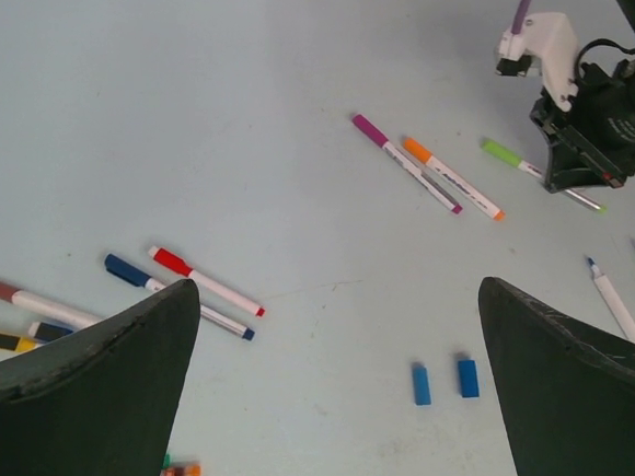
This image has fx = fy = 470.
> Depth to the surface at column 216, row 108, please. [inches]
Close to 18.7 inches.
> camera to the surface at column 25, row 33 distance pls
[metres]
The depth is 0.487 metres.
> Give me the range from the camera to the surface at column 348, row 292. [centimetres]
I'd say 42.3 centimetres.
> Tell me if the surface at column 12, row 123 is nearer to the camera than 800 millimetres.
Yes
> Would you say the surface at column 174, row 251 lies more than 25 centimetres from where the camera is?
Yes
